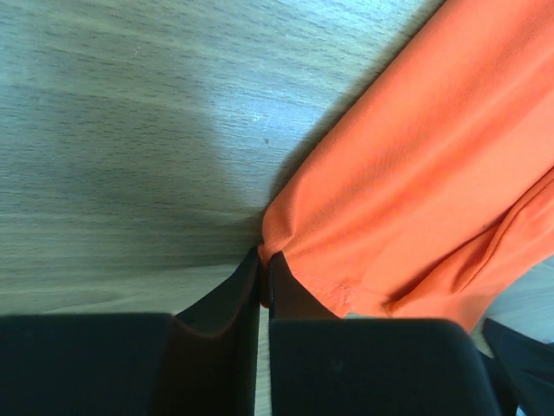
Prompt: I'd like the distance from the camera to the point at (x=364, y=213). Answer in cm. Leave out the unit.
Response: 15.4

Prompt: Could you estimate how far the t-shirt seen at (x=415, y=191) is from the camera (cm)? Leave out the unit.
Response: 15.9

Prompt: i need the depth for the point at (x=385, y=299)
Answer in cm. Leave out the unit.
Response: 21.6

Prompt: How far apart are the t-shirt seen at (x=415, y=191) and the point at (x=532, y=62) in real space, point to point (cm)? Leave out the unit.
Response: 6.7

Prompt: Compute the depth of the point at (x=206, y=90) in camera coordinates. Answer in cm. Leave out the unit.
Response: 10.0

Prompt: In this picture, how far from the camera is the point at (x=399, y=373) (cm)? Leave out the unit.
Response: 3.0

